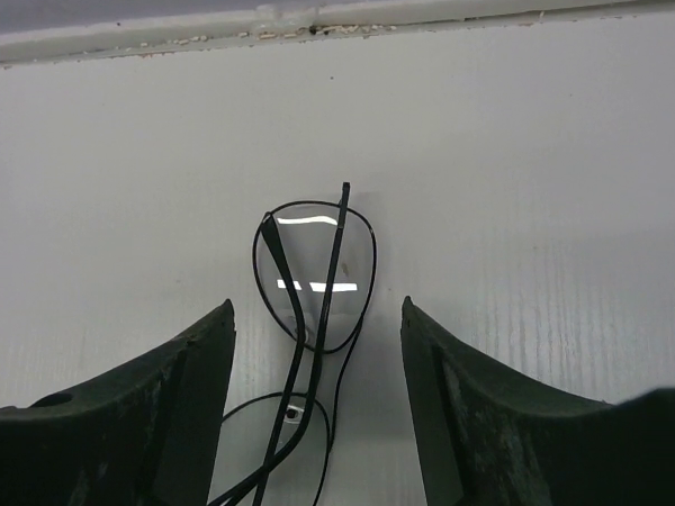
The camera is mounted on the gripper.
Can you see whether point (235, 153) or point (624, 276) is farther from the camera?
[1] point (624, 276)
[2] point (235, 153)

2

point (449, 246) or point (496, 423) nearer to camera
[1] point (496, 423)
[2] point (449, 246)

1

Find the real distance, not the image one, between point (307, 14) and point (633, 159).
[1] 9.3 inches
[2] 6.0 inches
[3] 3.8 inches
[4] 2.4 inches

2

